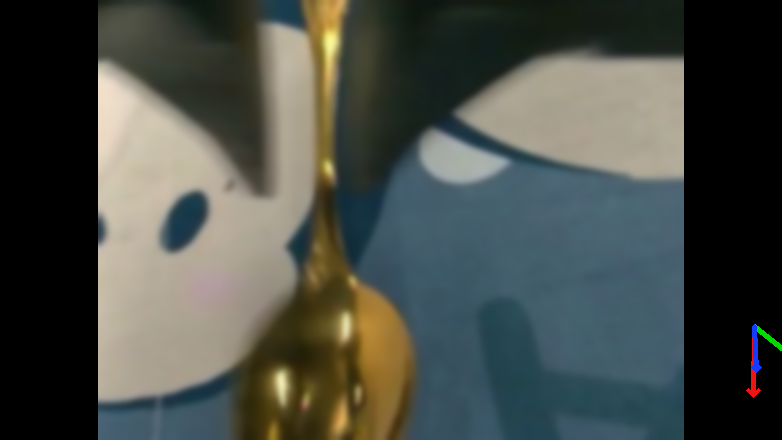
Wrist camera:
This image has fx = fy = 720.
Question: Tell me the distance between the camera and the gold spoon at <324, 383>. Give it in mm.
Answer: 127

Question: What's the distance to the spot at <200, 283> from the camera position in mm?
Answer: 180

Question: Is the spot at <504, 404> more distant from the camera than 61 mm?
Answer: Yes

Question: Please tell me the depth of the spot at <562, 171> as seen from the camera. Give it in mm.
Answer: 166

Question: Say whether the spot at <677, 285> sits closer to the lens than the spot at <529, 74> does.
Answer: Yes

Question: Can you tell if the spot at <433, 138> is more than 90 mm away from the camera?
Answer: Yes

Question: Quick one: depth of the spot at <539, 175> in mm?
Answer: 167

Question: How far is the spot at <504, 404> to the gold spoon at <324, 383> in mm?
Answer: 38

